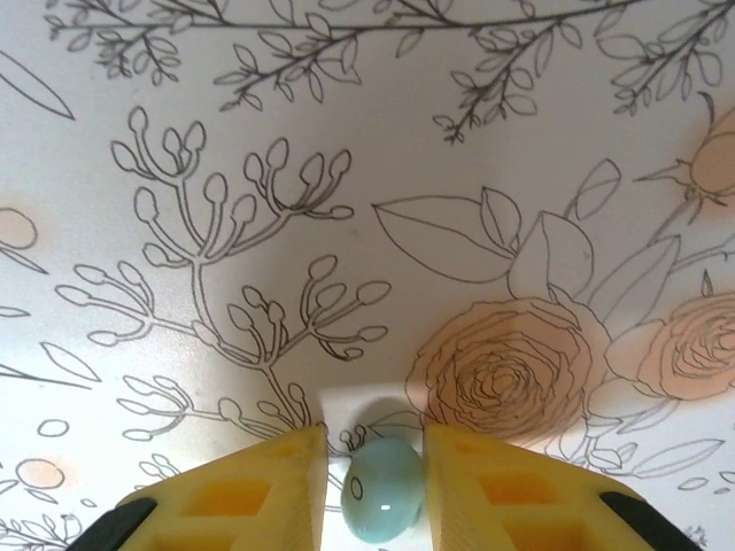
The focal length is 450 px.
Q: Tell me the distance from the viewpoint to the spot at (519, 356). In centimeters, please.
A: Looks like 8.6 cm.
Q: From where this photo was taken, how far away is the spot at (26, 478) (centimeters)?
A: Around 9.2 cm.
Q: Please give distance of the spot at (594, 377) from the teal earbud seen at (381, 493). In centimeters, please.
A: roughly 4.8 cm
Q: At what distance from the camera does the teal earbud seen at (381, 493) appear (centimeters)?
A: Looks like 8.6 cm.
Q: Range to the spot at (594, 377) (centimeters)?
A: Estimated at 8.9 cm.
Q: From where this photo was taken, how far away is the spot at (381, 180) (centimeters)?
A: The spot at (381, 180) sits about 7.0 cm away.
